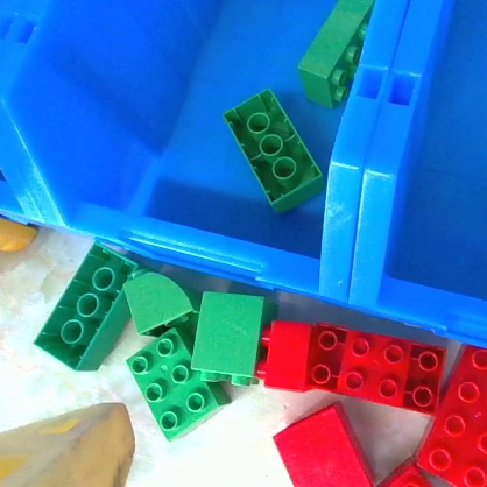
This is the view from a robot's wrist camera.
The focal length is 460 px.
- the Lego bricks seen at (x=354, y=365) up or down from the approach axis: down
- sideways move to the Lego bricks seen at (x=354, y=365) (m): 0.019 to the right
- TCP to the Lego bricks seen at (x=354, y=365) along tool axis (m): 0.105
